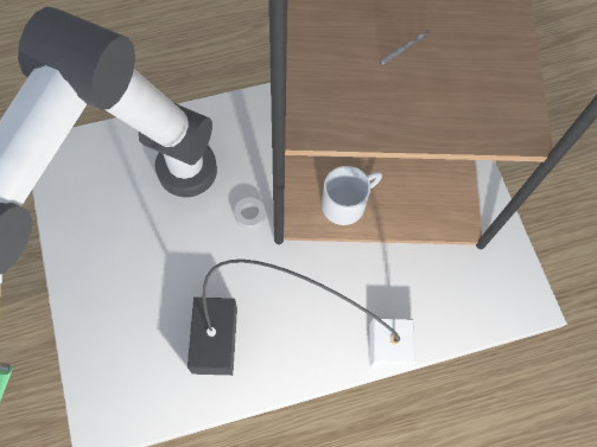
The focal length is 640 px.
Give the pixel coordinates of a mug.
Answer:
[347, 193]

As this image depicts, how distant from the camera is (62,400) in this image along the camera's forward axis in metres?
1.614

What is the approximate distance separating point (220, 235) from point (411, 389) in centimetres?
78.5

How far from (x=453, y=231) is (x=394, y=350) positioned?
258 millimetres

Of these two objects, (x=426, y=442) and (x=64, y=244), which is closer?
(x=64, y=244)

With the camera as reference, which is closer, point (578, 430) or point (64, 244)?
point (64, 244)

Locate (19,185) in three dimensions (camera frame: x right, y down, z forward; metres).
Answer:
(-0.297, -0.040, 0.677)

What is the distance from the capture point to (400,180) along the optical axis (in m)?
1.179

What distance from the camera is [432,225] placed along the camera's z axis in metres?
1.146

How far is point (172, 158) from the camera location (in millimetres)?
1078

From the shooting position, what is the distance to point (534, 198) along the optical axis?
187.1 cm

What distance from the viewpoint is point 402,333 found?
3.378 feet

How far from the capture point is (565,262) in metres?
1.797

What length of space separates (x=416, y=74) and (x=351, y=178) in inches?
11.18

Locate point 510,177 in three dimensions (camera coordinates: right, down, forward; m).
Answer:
(0.629, -0.137, 1.896)

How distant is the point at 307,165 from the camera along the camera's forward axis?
3.891 ft

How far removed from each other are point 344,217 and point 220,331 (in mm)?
293
